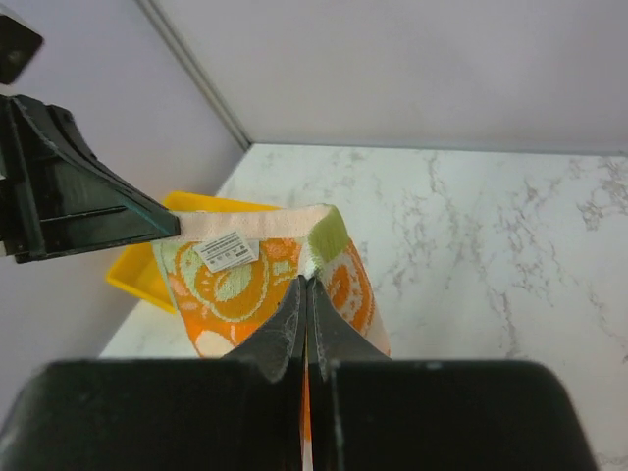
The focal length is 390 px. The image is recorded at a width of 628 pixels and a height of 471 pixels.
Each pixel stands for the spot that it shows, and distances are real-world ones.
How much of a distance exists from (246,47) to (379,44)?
0.282m

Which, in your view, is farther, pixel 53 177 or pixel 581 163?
pixel 581 163

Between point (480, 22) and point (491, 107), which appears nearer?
point (480, 22)

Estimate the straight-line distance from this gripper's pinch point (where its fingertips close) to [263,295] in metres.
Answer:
0.109

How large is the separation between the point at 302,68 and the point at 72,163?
576 millimetres

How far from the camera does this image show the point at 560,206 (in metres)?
0.537

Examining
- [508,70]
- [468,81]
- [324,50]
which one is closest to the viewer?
[508,70]

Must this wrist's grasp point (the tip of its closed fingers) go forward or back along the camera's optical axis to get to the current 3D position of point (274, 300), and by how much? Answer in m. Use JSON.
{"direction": "forward", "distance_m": 0.102}

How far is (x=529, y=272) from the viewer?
0.501 meters

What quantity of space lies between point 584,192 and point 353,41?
16.36 inches

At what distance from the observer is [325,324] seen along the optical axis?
3.91 inches

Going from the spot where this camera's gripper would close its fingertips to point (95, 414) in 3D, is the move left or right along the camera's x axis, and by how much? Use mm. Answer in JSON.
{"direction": "left", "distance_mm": 16}

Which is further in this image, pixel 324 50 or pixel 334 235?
pixel 324 50

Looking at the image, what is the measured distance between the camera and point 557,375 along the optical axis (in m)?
0.421

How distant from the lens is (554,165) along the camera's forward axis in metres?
0.580

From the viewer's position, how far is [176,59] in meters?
0.842

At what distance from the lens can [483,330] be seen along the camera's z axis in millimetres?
482

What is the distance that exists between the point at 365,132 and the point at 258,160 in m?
0.281

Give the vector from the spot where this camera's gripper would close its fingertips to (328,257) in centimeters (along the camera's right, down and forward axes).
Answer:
(0.9, -1.1, 3.2)

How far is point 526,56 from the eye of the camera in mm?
513

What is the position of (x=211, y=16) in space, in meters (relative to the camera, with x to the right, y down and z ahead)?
(-0.192, -0.419, 0.723)

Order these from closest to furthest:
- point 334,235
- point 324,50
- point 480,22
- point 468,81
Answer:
point 334,235 < point 480,22 < point 468,81 < point 324,50

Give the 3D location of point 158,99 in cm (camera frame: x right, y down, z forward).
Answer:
(-33.5, -29.8, 83.1)

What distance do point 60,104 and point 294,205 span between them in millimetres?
466

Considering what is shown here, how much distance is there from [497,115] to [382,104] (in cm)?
19.7

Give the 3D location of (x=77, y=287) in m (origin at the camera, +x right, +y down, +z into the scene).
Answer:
(-0.474, 0.102, 0.767)

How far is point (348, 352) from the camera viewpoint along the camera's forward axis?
0.264 feet
